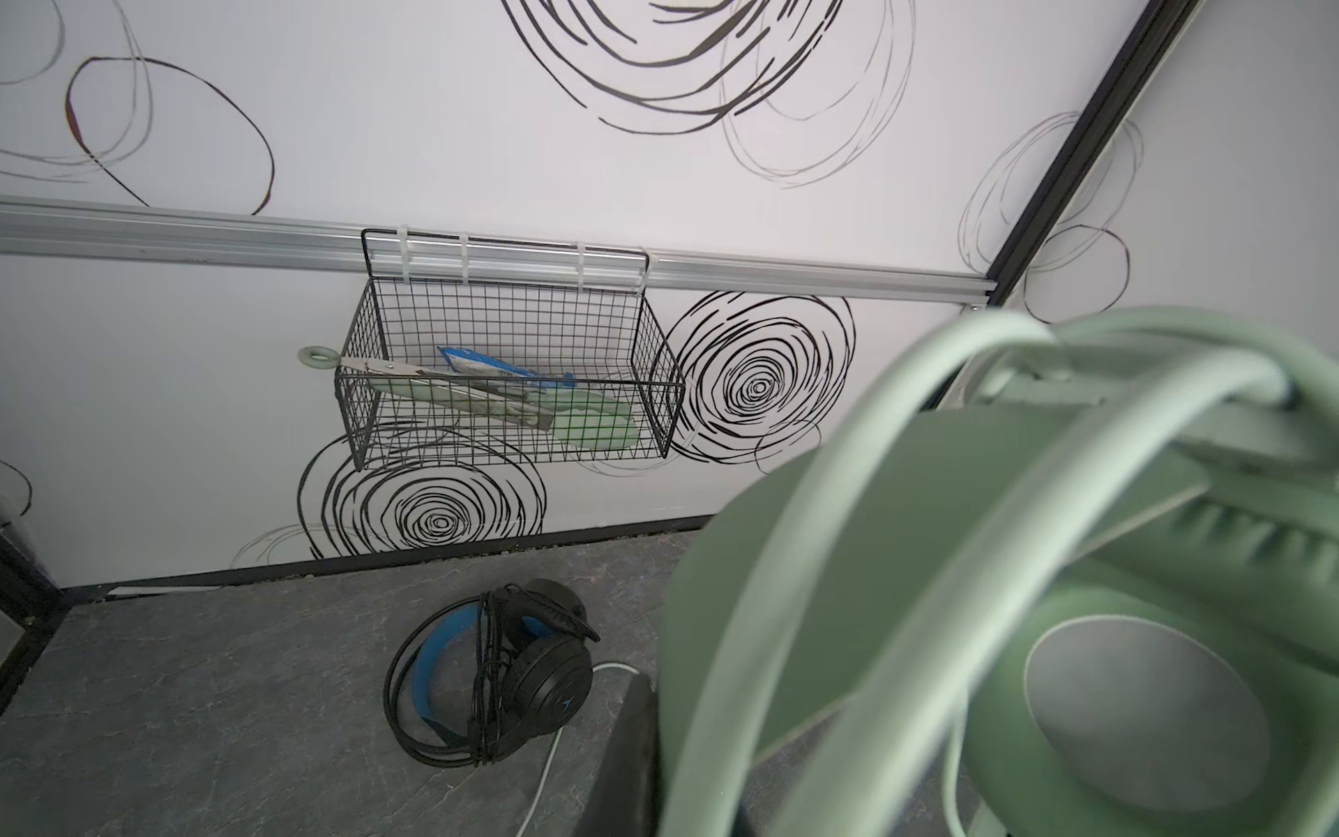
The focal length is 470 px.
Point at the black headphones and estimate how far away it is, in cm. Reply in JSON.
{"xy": [532, 655], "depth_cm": 49.6}
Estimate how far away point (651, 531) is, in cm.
78.8
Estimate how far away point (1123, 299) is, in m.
0.549
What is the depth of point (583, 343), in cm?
54.3
